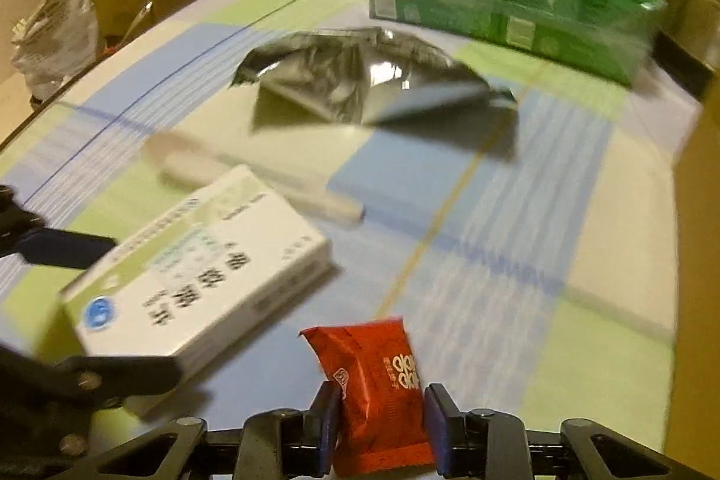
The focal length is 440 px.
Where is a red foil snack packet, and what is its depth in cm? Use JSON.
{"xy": [378, 399], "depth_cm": 13.4}
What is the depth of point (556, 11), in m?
0.299
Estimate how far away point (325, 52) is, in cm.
25.7
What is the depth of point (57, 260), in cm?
17.1
